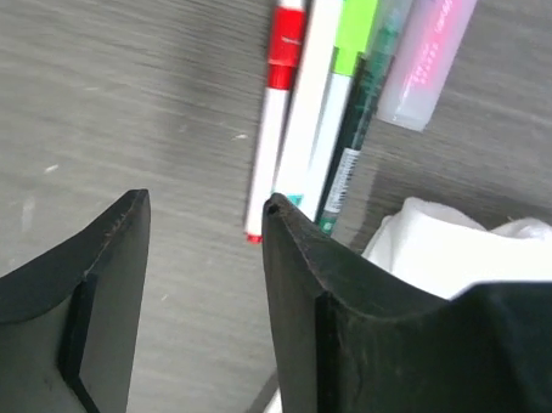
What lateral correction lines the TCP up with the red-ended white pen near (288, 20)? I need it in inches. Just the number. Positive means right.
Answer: 1.4
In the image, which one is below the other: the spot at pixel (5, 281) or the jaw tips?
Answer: the spot at pixel (5, 281)
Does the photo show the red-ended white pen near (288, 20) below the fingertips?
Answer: no
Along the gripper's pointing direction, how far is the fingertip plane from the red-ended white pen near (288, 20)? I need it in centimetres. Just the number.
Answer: 9.5
